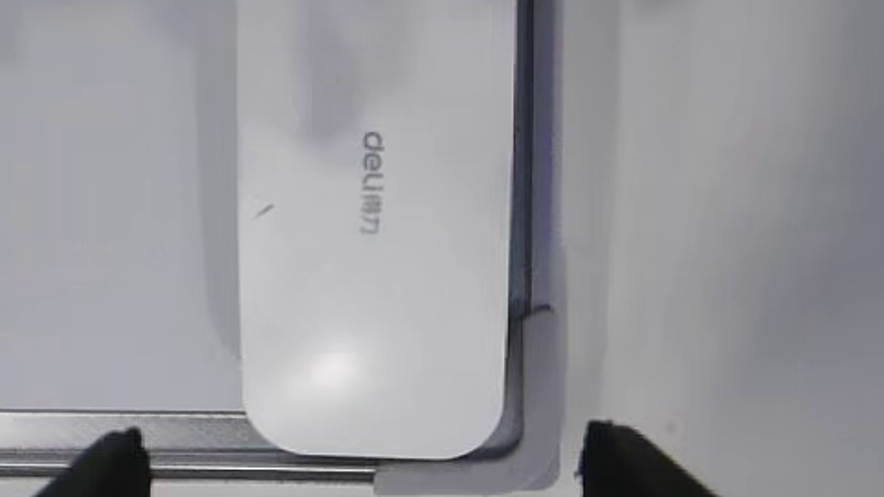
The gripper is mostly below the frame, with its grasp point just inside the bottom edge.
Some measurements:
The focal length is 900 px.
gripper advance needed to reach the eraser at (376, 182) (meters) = 0.09
